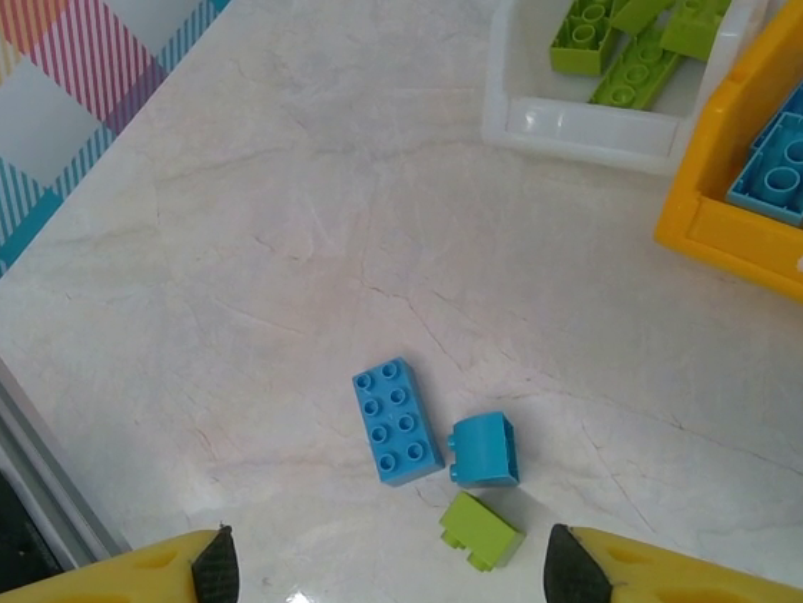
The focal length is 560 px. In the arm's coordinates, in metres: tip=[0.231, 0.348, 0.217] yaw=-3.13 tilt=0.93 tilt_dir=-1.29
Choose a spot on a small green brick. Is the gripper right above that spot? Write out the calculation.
Small green brick: pixel (480, 529)
Spot straight below the gripper: (536, 583)
Error right in the image ≈ -0.019 m
Error up in the image ≈ 0.023 m
Image right, in the arm's axes = (cos(yaw), sin(yaw)) = (cos(-3.13), sin(-3.13)) = (-1.000, -0.012)
Image up, in the arm's axes = (-sin(yaw), cos(yaw)) = (0.012, -1.000)
Move = error right * image right + error up * image up = -0.019 * (-1.000, -0.012) + 0.023 * (0.012, -1.000) = (0.019, -0.023) m
New position = tip + move = (0.231, 0.348) + (0.019, -0.023) = (0.250, 0.325) m
Distance to move = sqrt(0.019^2 + (-0.023)^2) = 0.030 m
Lined up (within 0.02 m)? 0.030 >= 0.02, so no
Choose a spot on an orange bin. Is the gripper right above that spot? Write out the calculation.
Orange bin: pixel (746, 235)
Spot straight below the gripper: (536, 583)
Error right in the image ≈ 0.114 m
Error up in the image ≈ 0.140 m
Image right, in the arm's axes = (cos(yaw), sin(yaw)) = (cos(-3.13), sin(-3.13)) = (-1.000, -0.012)
Image up, in the arm's axes = (-sin(yaw), cos(yaw)) = (0.012, -1.000)
Move = error right * image right + error up * image up = 0.114 * (-1.000, -0.012) + 0.140 * (0.012, -1.000) = (-0.112, -0.141) m
New position = tip + move = (0.231, 0.348) + (-0.112, -0.141) = (0.119, 0.207) m
Distance to move = sqrt((-0.112)^2 + (-0.141)^2) = 0.180 m
Lined up (within 0.02 m)? 0.180 >= 0.02, so no
